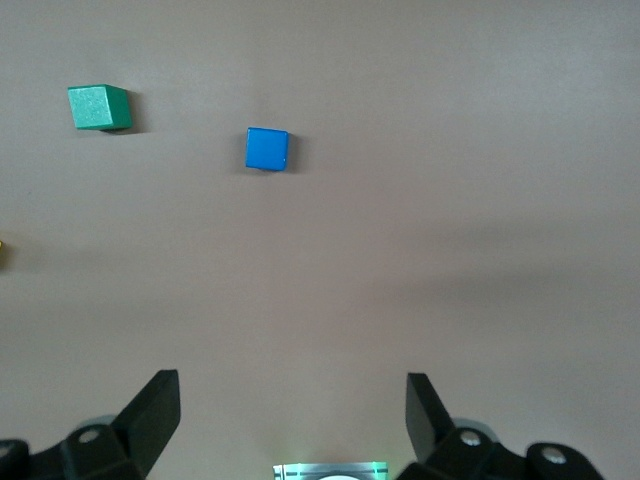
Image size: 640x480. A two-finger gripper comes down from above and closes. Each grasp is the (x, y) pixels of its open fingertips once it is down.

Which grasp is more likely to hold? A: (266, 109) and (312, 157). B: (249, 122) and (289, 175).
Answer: B

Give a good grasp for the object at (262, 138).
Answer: [[242, 146], [296, 152]]

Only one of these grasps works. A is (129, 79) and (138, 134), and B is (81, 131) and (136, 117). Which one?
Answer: B

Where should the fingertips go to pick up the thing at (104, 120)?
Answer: [[97, 82], [107, 136]]

